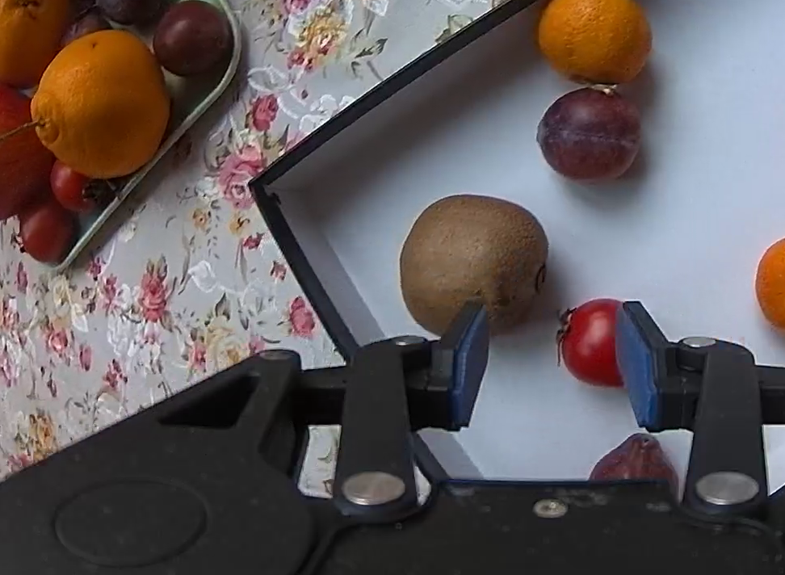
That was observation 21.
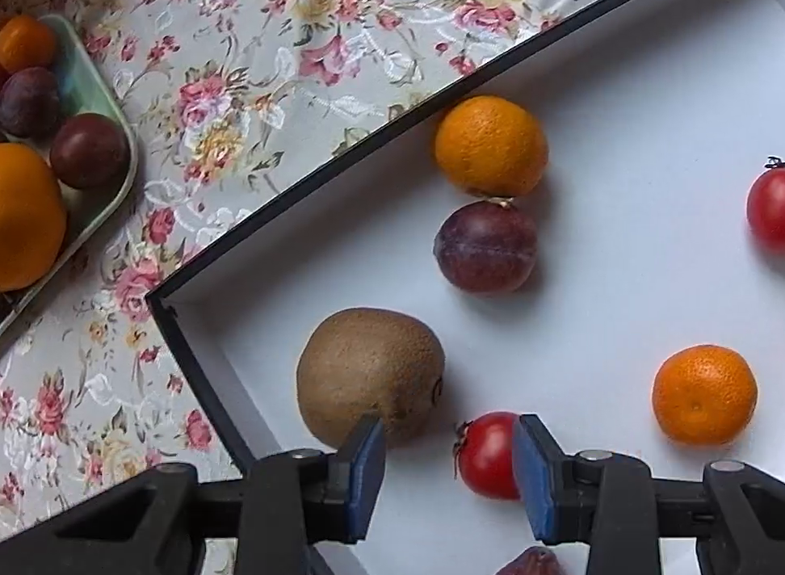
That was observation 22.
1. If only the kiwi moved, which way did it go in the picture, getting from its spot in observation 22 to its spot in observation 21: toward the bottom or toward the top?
toward the top
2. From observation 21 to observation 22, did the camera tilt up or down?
up
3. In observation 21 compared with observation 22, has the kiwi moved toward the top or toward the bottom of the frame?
toward the top
